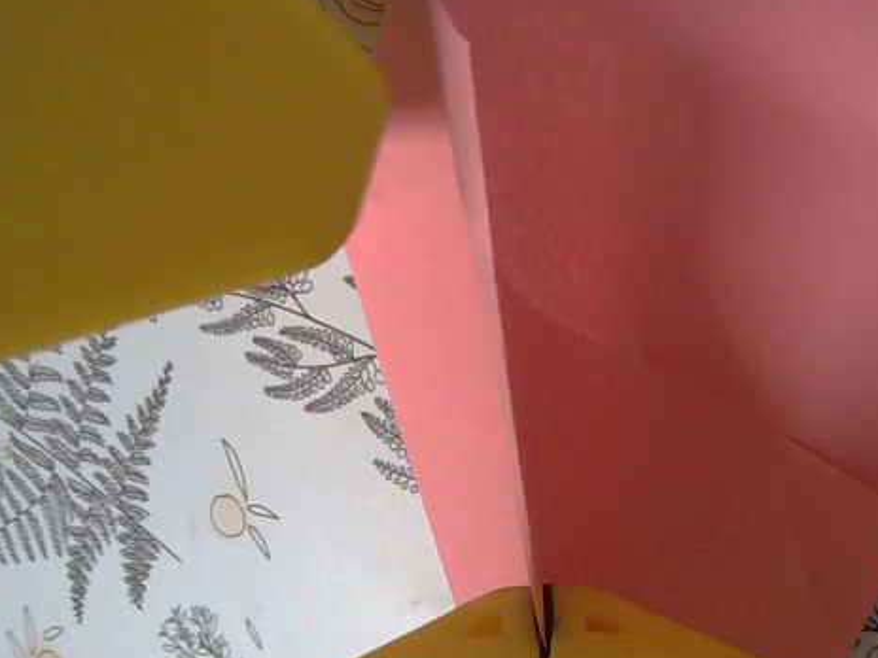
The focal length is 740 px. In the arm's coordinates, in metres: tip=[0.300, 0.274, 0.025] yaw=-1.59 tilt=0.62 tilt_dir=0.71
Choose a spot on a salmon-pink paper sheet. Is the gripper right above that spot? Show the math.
Salmon-pink paper sheet: pixel (761, 144)
Spot straight below the gripper: (578, 596)
Offset right in the picture ≈ 0.027 m
Offset up in the picture ≈ 0.060 m
Picture right, in the arm's axes = (cos(yaw), sin(yaw)) = (cos(-1.59), sin(-1.59)) = (-0.019, -1.000)
Picture up, in the arm's axes = (-sin(yaw), cos(yaw)) = (1.000, -0.019)
Move = offset right * picture right + offset up * picture up = 0.027 * (-0.019, -1.000) + 0.060 * (1.000, -0.019) = (0.059, -0.028) m
New position = tip + move = (0.300, 0.274) + (0.059, -0.028) = (0.359, 0.246) m
Length of the move = sqrt(0.059^2 + (-0.028)^2) = 0.065 m
Lined up (within 0.02 m)? 0.065 >= 0.02, so no
